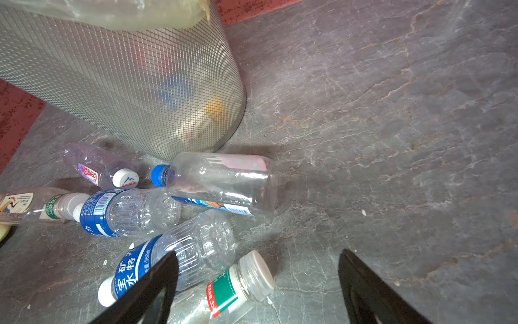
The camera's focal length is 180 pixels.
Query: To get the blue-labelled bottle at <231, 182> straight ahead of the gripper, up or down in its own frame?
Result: Go down.
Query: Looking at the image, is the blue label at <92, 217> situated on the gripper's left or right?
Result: Left, no doubt.
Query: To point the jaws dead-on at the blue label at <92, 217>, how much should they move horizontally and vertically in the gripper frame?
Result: The gripper should go 0.213 metres to the left and 0.087 metres down.
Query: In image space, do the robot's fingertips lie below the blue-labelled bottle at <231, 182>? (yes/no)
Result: Yes.
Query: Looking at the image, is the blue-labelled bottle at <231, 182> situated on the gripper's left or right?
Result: Left, no doubt.
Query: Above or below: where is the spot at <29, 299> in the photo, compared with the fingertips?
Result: The spot at <29, 299> appears below the fingertips in the photo.
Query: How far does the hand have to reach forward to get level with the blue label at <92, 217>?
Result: About 0.122 metres along the axis.
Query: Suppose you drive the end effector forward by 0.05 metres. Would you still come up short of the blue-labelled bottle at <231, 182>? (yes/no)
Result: Yes
